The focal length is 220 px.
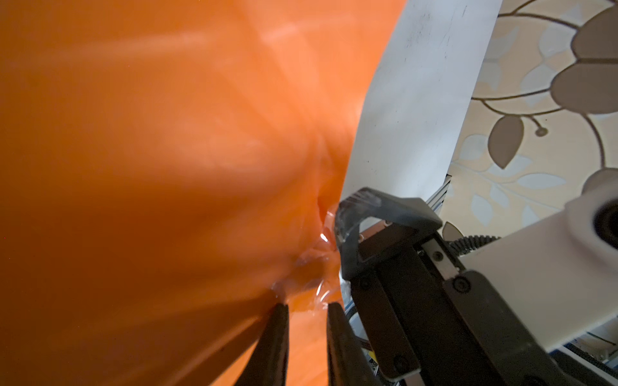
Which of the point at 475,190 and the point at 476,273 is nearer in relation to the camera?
the point at 476,273

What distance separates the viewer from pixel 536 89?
410mm

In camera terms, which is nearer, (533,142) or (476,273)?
(476,273)

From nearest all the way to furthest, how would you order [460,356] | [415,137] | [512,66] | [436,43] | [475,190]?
[460,356] → [436,43] → [415,137] → [512,66] → [475,190]

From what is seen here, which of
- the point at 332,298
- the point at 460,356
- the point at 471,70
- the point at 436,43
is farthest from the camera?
the point at 471,70

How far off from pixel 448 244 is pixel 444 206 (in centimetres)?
57.1

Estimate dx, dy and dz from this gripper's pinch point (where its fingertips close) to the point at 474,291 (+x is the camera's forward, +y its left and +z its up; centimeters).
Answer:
(1.2, -8.3, 0.5)

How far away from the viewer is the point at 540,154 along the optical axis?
0.438 m

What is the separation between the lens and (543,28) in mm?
377

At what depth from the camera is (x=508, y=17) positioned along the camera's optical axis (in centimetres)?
40.0

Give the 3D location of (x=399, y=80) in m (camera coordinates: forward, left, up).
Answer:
(0.226, -0.096, 0.109)

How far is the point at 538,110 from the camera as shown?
1.370 feet

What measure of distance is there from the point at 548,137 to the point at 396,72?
1.427 ft

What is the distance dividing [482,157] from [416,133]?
1.089ft

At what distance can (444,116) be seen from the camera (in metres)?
0.359

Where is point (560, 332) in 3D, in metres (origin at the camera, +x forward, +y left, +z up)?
(0.091, -0.108, -0.056)

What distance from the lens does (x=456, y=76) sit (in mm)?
335

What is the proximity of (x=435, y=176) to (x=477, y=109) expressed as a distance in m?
0.183

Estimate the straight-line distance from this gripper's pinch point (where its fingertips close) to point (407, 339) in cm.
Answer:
5.9

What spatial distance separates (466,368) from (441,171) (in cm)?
44.6

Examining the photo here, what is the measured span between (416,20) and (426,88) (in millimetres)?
88

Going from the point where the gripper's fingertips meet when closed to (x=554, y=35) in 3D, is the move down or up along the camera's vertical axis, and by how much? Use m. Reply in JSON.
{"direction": "up", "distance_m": 0.305}

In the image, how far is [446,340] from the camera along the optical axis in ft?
0.346

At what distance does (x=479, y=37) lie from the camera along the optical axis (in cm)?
34.0

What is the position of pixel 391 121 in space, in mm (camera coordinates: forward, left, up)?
(243, -94, 74)
